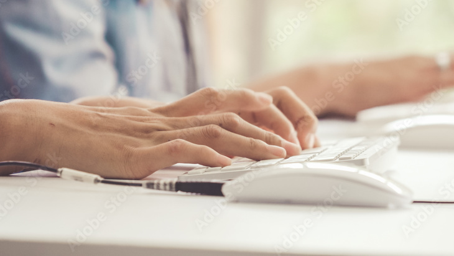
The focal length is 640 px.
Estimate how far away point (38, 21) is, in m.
0.599
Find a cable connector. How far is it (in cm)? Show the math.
Location: (78, 175)
Edges: (56, 171), (101, 180)
Apparent size = sqrt((101 - 56)^2 + (180 - 171)^2) = 46 px
Actual size ≈ 2.9 cm
Depth = focal length * actual size / apparent size = 640 * 2.9 / 46 = 40.3 cm
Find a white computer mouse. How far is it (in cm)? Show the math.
Location: (317, 187)
Edges: (226, 183), (410, 190)
Apparent size = sqrt((410 - 226)^2 + (190 - 183)^2) = 184 px
Actual size ≈ 10.3 cm
Depth = focal length * actual size / apparent size = 640 * 10.3 / 184 = 35.8 cm
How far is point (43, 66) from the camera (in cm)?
58.2
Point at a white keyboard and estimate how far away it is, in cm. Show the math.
Location: (326, 153)
Edges: (178, 177), (397, 147)
Apparent size = sqrt((397 - 178)^2 + (177 - 147)^2) = 221 px
Actual size ≈ 14.4 cm
Depth = focal length * actual size / apparent size = 640 * 14.4 / 221 = 41.7 cm
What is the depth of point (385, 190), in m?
0.356
